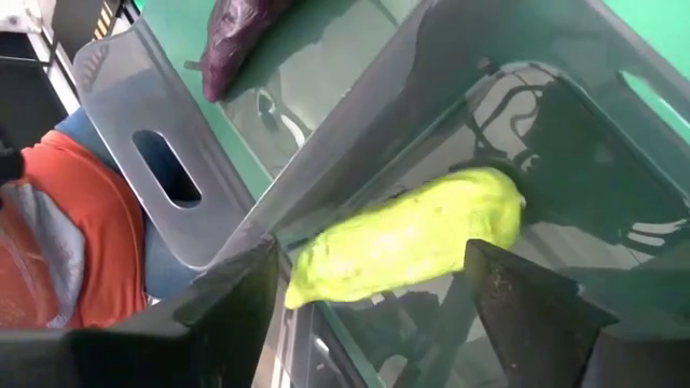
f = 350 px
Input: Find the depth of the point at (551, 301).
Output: 6.8 cm, roughly.
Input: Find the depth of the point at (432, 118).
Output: 16.9 cm, roughly.
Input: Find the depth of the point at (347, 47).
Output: 19.8 cm, roughly.
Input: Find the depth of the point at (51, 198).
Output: 54.3 cm, roughly.
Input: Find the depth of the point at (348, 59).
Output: 19.9 cm, roughly.
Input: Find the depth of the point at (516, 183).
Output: 16.2 cm, roughly.
